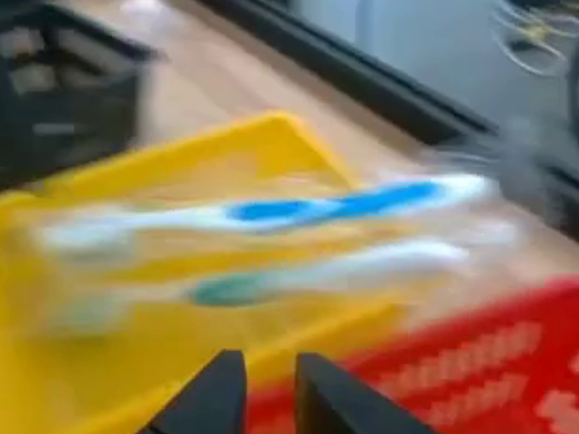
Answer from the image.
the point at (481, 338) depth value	0.197m
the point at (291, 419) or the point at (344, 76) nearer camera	The point at (291, 419)
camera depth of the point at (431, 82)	2.053m
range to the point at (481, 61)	2.138m
